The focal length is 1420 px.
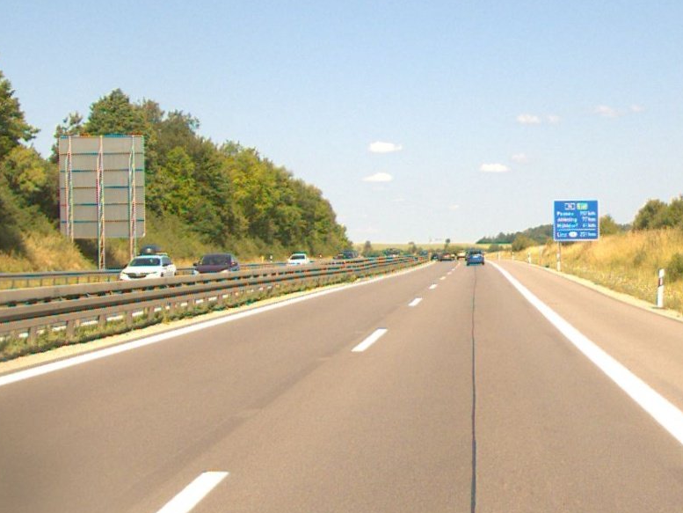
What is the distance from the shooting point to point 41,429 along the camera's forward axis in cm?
1228

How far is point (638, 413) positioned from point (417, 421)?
2.21 m

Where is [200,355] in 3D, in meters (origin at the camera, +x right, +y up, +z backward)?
(-1.93, -1.32, -20.18)

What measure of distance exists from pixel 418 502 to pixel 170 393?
23.0 ft

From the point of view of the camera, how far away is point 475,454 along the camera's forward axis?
10527 mm

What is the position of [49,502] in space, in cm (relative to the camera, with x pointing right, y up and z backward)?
(-175, -141, -888)

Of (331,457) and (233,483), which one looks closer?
(233,483)

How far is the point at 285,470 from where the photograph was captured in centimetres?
998

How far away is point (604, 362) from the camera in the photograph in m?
19.0

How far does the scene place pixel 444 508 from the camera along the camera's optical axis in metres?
8.42

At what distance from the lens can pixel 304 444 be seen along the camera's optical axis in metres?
11.2

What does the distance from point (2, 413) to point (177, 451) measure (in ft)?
10.6

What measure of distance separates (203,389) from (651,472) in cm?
690

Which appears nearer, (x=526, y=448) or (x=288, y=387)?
(x=526, y=448)

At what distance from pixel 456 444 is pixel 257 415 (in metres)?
2.69

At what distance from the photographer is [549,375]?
675 inches

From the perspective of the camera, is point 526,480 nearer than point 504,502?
No

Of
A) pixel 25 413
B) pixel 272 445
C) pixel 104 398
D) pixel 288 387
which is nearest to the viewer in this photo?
pixel 272 445

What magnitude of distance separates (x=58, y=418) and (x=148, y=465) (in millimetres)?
3197

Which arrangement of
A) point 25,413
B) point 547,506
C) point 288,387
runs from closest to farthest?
point 547,506 < point 25,413 < point 288,387

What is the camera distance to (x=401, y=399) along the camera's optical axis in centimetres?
1466

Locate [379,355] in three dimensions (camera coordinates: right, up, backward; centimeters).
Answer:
(55, -136, -2035)

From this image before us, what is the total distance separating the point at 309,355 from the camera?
20571mm
